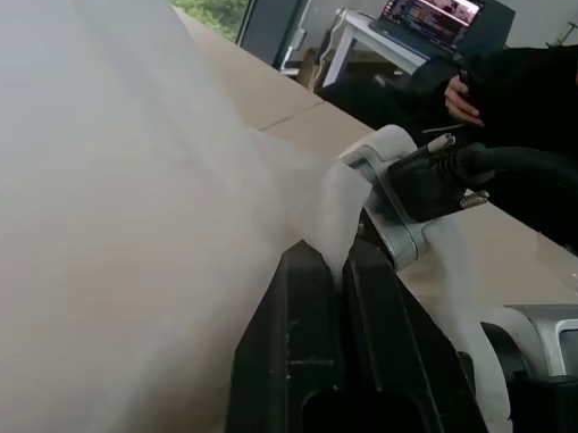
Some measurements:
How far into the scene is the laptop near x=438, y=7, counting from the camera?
Its depth is about 139.8 centimeters.
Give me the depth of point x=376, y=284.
7.1 centimeters.
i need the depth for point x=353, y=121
62.9 centimeters, roughly.
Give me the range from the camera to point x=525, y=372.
That's 16.4 centimeters.
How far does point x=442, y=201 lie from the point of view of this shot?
12.3 centimeters.
